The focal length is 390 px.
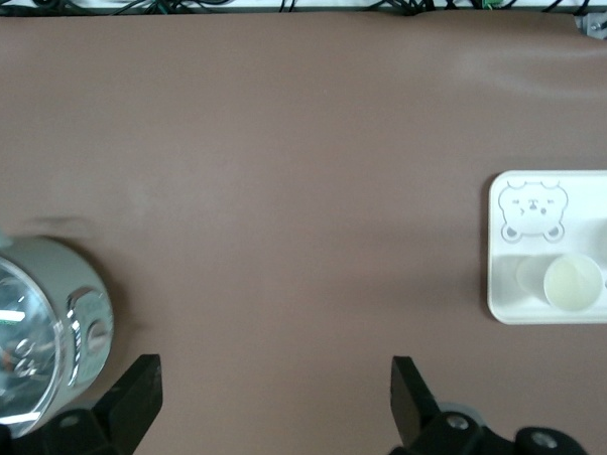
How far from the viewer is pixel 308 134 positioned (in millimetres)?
568

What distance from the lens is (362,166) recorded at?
0.570m

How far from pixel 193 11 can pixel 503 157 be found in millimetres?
503

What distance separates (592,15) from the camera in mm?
567

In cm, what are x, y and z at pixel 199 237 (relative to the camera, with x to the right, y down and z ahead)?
(-15.2, 1.4, 57.0)

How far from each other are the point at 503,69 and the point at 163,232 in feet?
1.805

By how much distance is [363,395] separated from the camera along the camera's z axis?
57.7cm

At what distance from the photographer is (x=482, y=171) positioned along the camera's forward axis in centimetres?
57.2

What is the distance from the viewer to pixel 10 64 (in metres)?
0.561

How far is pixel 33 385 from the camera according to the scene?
0.497 meters

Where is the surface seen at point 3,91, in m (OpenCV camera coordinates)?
(-0.437, -0.199, 0.562)

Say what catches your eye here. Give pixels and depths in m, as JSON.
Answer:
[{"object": "tray", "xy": [509, 275], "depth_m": 0.572}, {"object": "cup", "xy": [572, 284], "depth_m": 0.502}]

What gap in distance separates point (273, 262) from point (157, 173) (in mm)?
213

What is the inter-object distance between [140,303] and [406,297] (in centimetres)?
39.2

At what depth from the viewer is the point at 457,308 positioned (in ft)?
1.890
